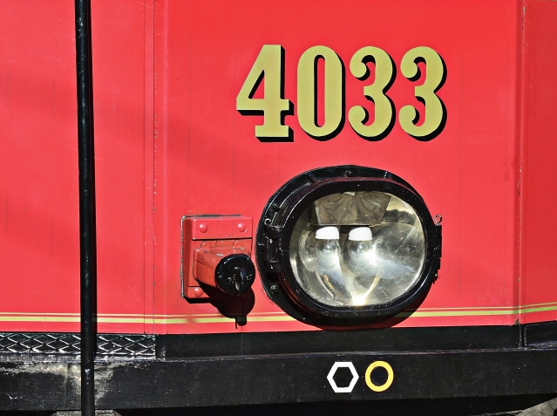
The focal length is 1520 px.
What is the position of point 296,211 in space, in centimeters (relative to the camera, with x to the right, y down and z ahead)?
(4, 1, 376)

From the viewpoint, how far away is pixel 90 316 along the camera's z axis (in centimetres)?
363

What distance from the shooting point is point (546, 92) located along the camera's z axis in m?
4.11

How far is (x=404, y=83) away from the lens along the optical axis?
3926 millimetres

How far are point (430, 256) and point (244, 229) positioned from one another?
1.59 ft

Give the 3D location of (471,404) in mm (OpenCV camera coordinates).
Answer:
(513, 525, 4154)

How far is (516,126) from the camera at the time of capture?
13.3 feet

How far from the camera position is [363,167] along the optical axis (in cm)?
389

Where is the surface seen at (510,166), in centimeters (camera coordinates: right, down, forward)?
(61, -11, 406)

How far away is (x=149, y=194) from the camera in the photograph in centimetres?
378

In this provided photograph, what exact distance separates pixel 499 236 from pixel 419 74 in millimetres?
491

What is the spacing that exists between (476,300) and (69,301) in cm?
107

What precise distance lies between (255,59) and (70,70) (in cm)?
46

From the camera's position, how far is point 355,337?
3891 millimetres

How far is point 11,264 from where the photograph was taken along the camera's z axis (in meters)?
3.80

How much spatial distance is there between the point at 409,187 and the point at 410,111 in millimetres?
209

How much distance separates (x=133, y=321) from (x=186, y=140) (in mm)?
469

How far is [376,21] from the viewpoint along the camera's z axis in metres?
3.89
